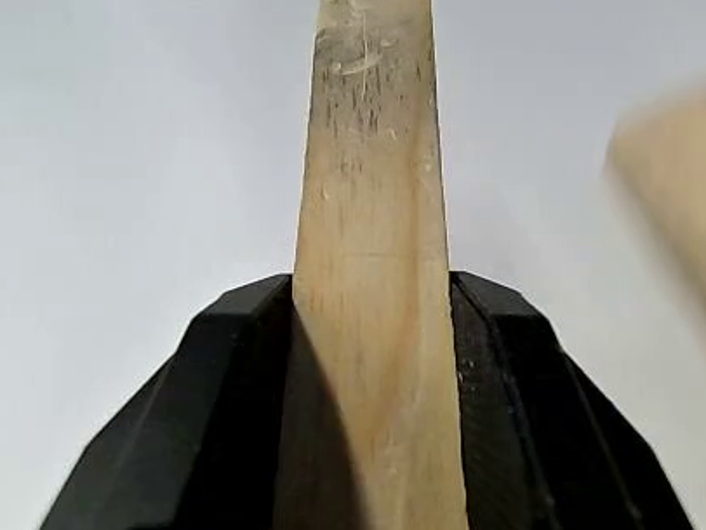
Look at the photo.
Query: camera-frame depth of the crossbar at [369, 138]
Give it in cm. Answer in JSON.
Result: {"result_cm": 11.1}
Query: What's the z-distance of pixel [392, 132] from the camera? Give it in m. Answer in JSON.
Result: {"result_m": 0.111}
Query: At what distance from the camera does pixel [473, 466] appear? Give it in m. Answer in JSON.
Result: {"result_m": 0.075}
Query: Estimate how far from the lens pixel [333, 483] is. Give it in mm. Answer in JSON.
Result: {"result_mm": 79}
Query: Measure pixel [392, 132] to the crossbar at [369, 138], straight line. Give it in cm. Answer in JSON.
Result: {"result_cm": 0.5}
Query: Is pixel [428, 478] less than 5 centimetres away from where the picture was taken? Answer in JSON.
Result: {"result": false}
